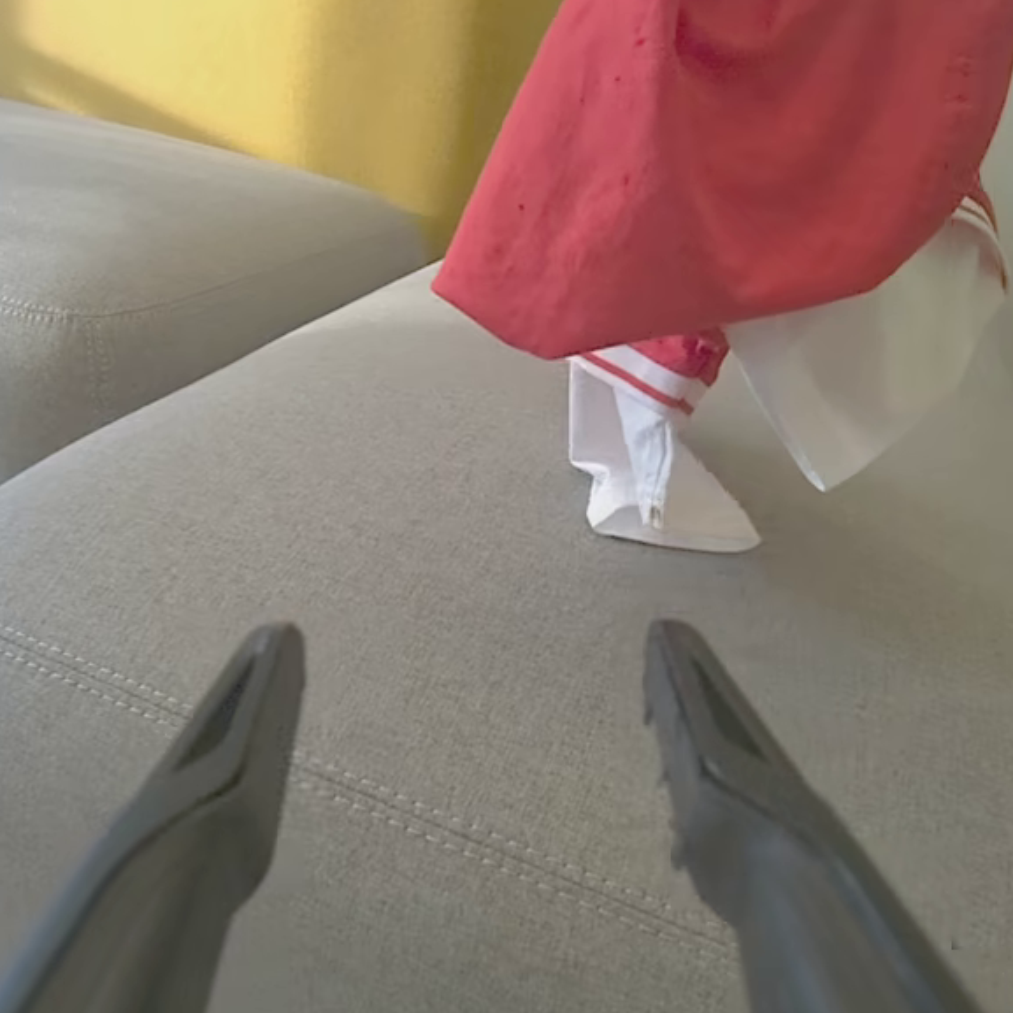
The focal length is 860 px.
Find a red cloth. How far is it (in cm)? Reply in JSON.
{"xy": [748, 129], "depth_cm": 23.5}
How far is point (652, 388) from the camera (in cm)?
32.6
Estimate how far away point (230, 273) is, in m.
0.710
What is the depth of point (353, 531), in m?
0.364
